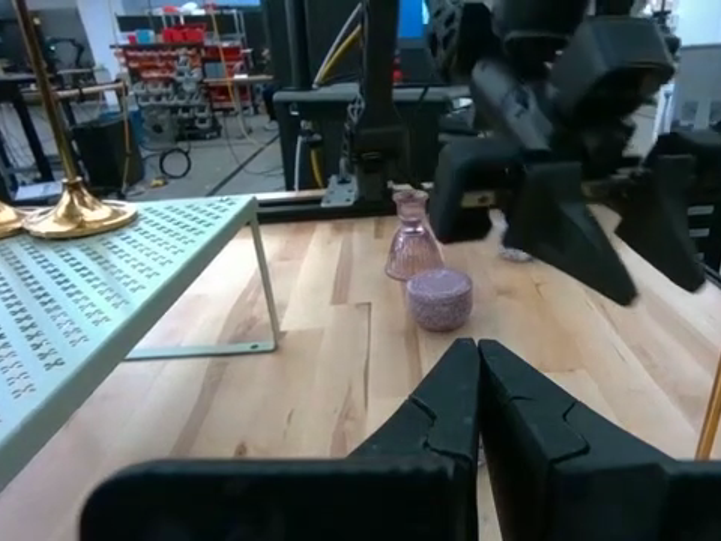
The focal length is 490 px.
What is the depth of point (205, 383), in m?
0.377
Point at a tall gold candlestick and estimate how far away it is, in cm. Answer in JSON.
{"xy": [84, 217], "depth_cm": 32.0}
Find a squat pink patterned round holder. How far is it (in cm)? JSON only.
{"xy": [440, 286], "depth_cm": 44.2}
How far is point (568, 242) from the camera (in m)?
0.261
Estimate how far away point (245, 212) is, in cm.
35.9
